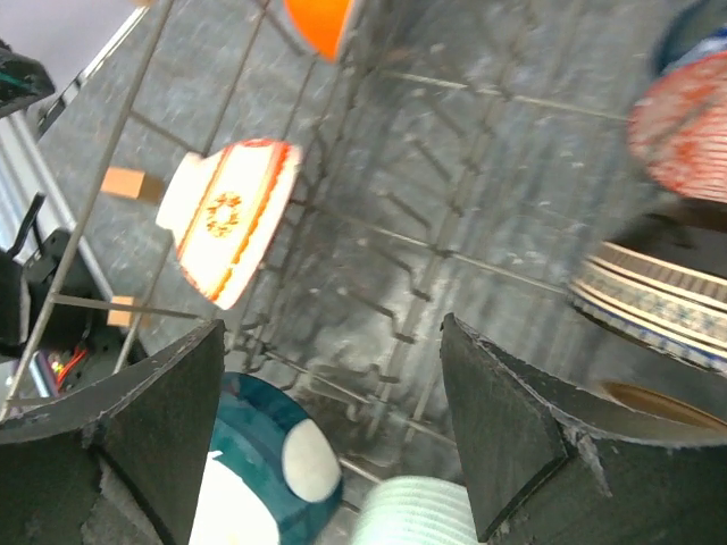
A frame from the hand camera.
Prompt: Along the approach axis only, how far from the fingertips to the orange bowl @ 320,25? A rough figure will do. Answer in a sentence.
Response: The gripper's remaining advance to be level with the orange bowl @ 320,25 is 9 in.

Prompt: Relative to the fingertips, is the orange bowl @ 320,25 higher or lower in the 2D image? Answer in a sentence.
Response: The orange bowl @ 320,25 is higher in the 2D image.

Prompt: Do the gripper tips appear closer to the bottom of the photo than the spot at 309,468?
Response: No.

